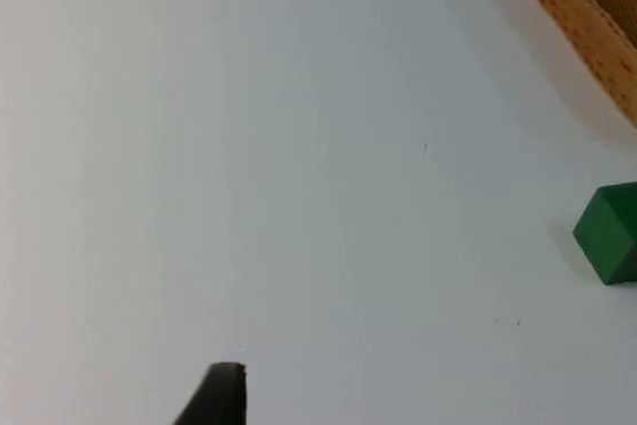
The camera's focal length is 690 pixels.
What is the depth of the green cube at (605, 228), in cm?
48.4
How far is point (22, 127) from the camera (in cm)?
58.5
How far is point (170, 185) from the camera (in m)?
0.54
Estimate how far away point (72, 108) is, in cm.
60.3
